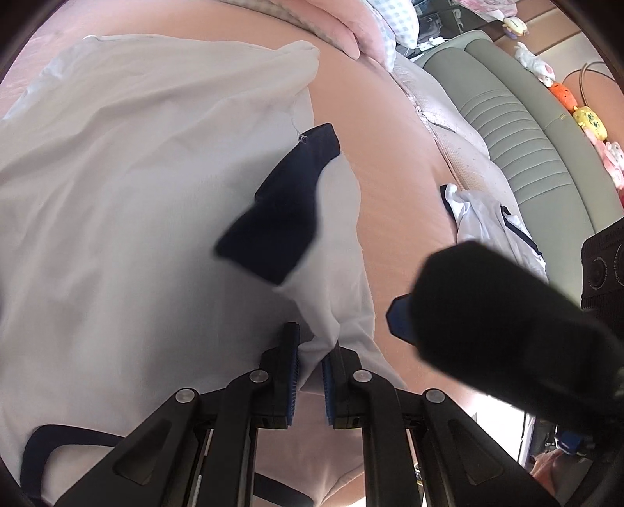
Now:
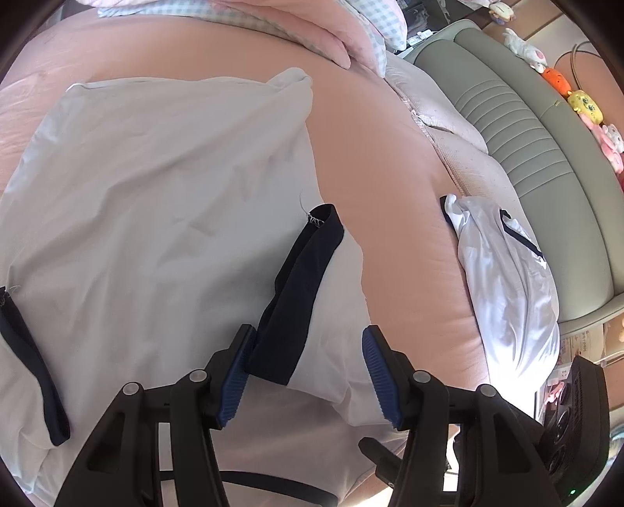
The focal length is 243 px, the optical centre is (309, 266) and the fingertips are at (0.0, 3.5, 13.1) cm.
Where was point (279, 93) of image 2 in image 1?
[285, 55]
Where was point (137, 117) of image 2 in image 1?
[142, 61]
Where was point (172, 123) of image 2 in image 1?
[174, 66]
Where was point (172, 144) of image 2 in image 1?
[170, 81]
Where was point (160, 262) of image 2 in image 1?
[130, 169]
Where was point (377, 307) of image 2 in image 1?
[370, 274]
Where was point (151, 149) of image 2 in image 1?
[148, 84]
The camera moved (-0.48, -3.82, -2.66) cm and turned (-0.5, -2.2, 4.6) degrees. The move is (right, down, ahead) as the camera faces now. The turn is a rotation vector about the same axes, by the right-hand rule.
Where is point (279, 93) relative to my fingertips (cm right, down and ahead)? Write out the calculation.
In image 1: (285, 55)
Lens distortion: too large to triangulate
Estimated depth: about 21.1 cm
Right of the camera: about -3.2 cm
Down from the camera: about -18.6 cm
Offset = (right, down, depth) - fingertips = (-3.2, -18.6, 21.1) - (0.0, 3.5, 13.1) = (-3.2, -22.1, 8.0) cm
Would closing now pinch that exact spot? no
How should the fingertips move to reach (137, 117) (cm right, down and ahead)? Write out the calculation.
In image 1: (142, 61)
Lens distortion: too large to triangulate
Estimated depth: about 14.7 cm
Right of the camera: about -15.7 cm
Down from the camera: about -13.6 cm
Offset = (right, down, depth) - fingertips = (-15.7, -13.6, 14.7) - (0.0, 3.5, 13.1) = (-15.7, -17.1, 1.6) cm
Would closing now pinch that exact spot? no
